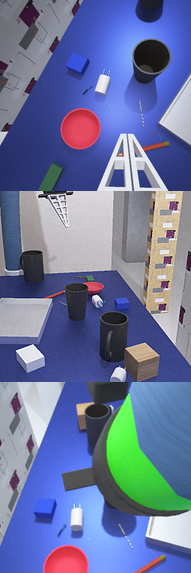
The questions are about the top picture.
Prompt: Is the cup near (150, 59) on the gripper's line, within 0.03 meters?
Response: No.

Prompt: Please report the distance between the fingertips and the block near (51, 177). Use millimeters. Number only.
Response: 298

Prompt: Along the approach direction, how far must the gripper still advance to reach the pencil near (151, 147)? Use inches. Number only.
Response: 7.3

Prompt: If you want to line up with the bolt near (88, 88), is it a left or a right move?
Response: left

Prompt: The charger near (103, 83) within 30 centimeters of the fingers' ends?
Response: Yes.

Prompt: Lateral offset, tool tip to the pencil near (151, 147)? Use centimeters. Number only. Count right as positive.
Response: +6.8

